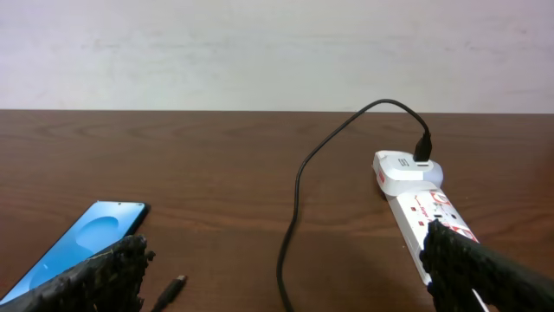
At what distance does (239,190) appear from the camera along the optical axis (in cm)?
38.3

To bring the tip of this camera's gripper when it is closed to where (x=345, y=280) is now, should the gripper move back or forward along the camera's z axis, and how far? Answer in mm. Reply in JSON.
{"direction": "forward", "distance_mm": 169}

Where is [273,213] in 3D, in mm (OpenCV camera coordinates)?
(0, 72, 343)

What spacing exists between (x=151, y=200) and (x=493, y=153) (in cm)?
52.3

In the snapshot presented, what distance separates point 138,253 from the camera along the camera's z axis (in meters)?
0.091

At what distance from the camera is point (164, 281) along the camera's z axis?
0.268 m

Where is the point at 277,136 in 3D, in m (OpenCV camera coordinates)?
(0.006, -0.033, 0.513)

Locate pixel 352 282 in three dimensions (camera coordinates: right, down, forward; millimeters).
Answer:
(73, 120, 261)

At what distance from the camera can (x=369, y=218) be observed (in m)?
0.332

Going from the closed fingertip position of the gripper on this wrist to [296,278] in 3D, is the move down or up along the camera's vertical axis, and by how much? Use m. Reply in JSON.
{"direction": "down", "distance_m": 0.083}

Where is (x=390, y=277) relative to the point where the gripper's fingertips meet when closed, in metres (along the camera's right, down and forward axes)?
(0.111, 0.082, 0.170)

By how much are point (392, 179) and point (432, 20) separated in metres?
0.356

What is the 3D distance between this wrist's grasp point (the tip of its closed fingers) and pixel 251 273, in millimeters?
197

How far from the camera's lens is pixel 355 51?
531 mm

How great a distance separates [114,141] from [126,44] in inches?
7.99

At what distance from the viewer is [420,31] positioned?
1.656ft

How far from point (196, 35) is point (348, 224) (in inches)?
17.53

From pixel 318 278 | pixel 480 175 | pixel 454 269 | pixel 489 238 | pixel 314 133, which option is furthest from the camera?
pixel 314 133

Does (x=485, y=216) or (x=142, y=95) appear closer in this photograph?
(x=485, y=216)

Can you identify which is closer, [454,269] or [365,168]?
[454,269]

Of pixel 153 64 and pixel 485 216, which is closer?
pixel 485 216

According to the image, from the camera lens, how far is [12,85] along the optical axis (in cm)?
62.8

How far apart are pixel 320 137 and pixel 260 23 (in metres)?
0.238

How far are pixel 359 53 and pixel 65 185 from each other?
0.537 m

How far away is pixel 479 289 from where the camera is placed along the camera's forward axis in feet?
0.228

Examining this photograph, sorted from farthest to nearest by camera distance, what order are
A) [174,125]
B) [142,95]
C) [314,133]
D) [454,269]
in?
[142,95] > [174,125] > [314,133] > [454,269]

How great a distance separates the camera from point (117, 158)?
0.462 metres
